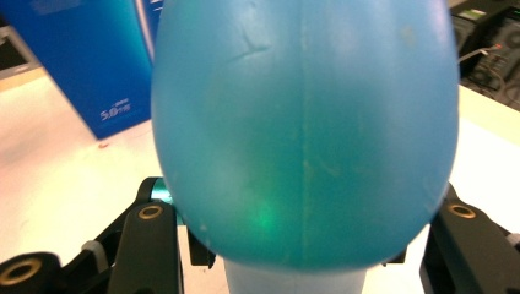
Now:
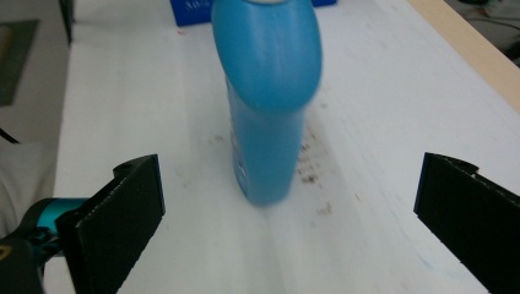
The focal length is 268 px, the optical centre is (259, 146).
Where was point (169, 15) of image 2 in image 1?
[85, 130]
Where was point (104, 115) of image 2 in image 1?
out of view
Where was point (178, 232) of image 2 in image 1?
out of view
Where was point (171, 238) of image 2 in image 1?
out of view
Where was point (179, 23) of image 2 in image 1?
[99, 137]
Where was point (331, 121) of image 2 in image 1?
hidden
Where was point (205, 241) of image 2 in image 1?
out of view
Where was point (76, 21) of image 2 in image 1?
out of view
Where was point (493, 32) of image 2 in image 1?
hidden
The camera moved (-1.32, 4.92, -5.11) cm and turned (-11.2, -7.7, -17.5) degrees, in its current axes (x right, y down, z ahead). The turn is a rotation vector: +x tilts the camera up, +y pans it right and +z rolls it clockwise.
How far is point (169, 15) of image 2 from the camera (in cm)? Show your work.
Match in image 1: (85, 130)
Lens distortion: small
With the camera's turn undone = (85, 130) rotated by (11.2, 7.7, 17.5) degrees = (145, 34)
Shift in x = 145 - 169 = -24 px
Pixels from centre = 145 - 259 = -114 px
Depth = (focal length · move right - pixels from centre · move ahead) / shift = (268 · (-1.32) - (-114) · (-5.11)) / (-24) = (-353.76 - 582.54) / (-24) = -936.3 / (-24) = 39.0 cm
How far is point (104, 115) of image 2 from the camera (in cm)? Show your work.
Match in image 1: out of view, so can't triangulate
Estimated depth ≈ 29.7 cm
